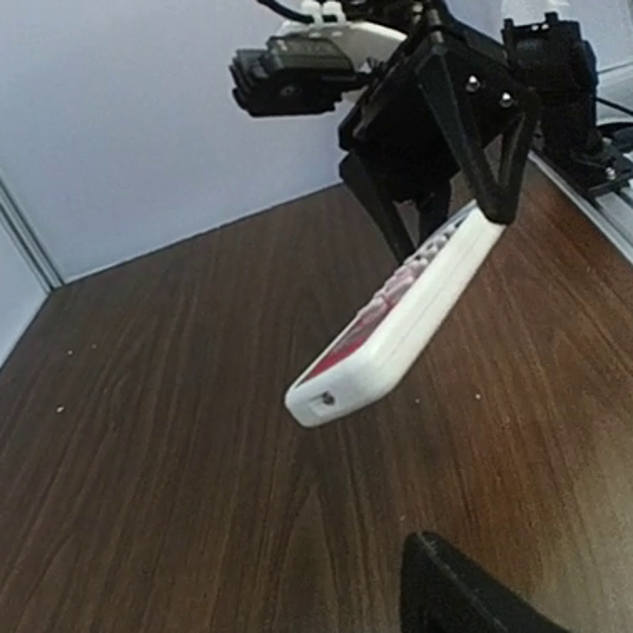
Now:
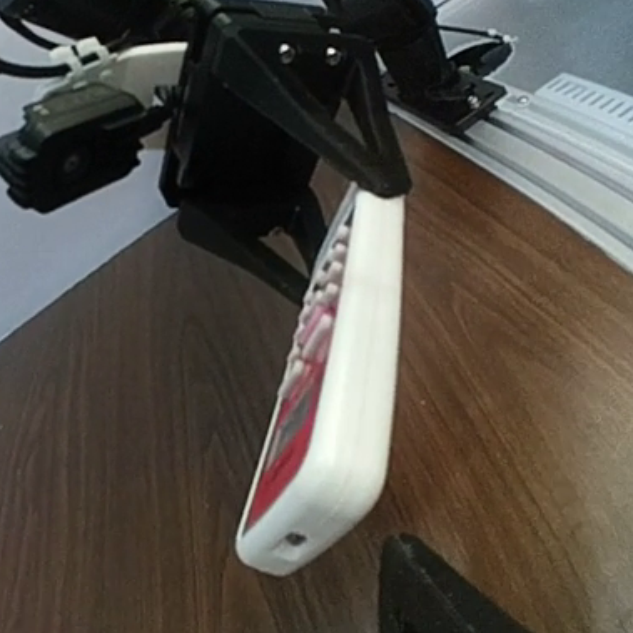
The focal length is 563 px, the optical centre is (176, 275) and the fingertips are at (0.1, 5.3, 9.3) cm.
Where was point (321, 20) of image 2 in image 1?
[511, 67]
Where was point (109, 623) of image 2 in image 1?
[170, 543]
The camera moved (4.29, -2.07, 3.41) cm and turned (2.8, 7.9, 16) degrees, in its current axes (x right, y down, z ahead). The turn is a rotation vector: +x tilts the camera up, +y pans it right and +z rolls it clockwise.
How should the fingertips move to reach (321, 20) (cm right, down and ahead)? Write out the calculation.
Match in image 1: (511, 67)
Lens distortion: too large to triangulate
Depth by eye ≈ 20.5 cm
Right of the camera ≈ 5.8 cm
Down from the camera ≈ -10.2 cm
From the fingertips = (right, down, depth) − fingertips = (5.8, -10.2, 20.5) − (0.1, 5.3, 9.3) = (5.7, -15.5, 11.2) cm
Would closing now pinch that exact spot? no
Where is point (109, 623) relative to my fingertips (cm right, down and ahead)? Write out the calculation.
Match in image 1: (170, 543)
Lens distortion: too large to triangulate
Depth by eye ≈ 30.0 cm
Right of the camera ≈ -4.2 cm
Down from the camera ≈ 21.5 cm
From the fingertips = (right, down, depth) − fingertips = (-4.2, 21.5, 30.0) − (0.1, 5.3, 9.3) = (-4.3, 16.2, 20.7) cm
Would closing now pinch that exact spot? no
